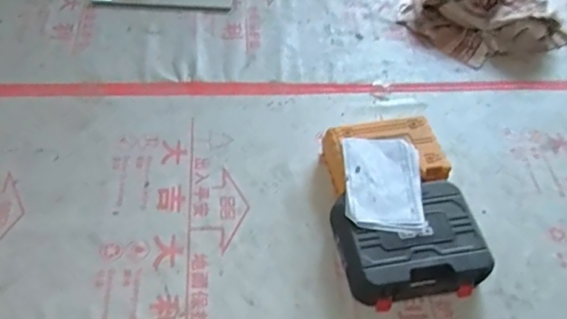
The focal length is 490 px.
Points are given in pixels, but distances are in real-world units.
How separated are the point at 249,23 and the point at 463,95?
35.98 inches

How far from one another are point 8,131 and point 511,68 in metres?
1.943

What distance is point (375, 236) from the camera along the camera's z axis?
1.387m

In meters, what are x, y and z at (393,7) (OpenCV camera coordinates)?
(0.491, -0.682, 2.202)

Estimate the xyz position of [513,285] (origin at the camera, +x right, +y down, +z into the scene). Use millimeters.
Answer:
(673, 371, 1473)

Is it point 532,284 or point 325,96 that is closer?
point 532,284

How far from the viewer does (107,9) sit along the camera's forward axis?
6.853 ft

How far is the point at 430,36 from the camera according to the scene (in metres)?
2.090

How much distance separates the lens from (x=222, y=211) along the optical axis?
1.527m

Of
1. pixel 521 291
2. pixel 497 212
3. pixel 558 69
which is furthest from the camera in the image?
pixel 558 69

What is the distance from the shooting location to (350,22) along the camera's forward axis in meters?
2.128

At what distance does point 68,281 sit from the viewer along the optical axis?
4.462ft

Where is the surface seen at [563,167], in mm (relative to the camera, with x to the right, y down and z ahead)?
(965, 28, 1735)

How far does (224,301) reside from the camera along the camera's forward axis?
1.368m

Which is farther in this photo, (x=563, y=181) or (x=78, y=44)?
(x=78, y=44)

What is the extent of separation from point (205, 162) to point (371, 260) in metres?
0.640

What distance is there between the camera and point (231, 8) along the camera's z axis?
83.16 inches

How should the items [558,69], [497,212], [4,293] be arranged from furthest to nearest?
1. [558,69]
2. [497,212]
3. [4,293]

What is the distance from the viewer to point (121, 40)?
1.940 meters

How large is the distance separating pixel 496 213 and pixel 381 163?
16.63 inches

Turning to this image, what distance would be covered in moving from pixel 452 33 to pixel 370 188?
3.223ft

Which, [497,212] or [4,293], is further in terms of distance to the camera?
[497,212]

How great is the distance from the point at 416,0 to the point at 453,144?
2.480 feet
